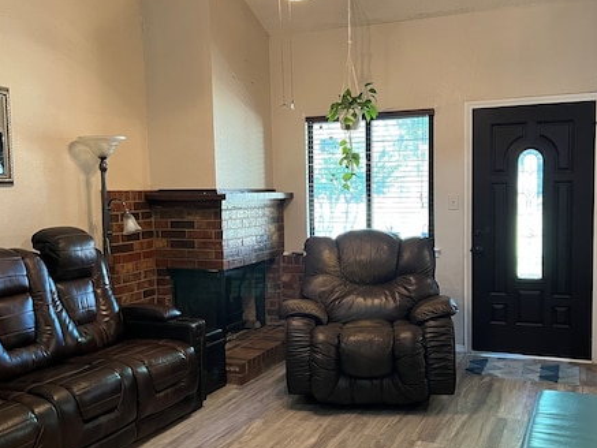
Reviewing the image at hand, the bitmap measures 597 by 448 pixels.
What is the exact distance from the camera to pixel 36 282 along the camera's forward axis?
342 cm

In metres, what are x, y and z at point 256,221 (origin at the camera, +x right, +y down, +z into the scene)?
(-0.34, -0.02, 5.11)

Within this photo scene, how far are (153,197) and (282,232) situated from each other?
4.32 ft

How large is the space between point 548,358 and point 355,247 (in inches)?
69.5

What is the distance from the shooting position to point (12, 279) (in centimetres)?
327

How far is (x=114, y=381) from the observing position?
3.07 metres

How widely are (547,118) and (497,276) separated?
1245 millimetres

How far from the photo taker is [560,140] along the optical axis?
467 cm

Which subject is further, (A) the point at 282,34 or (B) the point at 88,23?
(A) the point at 282,34

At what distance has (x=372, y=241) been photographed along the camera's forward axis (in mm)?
4474

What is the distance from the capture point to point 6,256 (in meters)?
3.31

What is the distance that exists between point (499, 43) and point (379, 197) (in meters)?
1.49

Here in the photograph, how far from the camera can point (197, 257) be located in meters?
4.64

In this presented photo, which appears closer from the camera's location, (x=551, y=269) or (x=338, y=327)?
(x=338, y=327)

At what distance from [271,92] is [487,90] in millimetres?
1809

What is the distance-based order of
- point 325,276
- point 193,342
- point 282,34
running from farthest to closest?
point 282,34
point 325,276
point 193,342

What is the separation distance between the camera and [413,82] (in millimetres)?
5082

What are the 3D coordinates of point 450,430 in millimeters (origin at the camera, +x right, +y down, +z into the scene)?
(844, 1152, 3464)

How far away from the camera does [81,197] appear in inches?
166

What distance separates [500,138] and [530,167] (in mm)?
313

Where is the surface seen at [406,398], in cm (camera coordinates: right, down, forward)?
(64, 104, 371)

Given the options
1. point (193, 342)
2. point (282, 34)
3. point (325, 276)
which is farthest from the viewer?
point (282, 34)
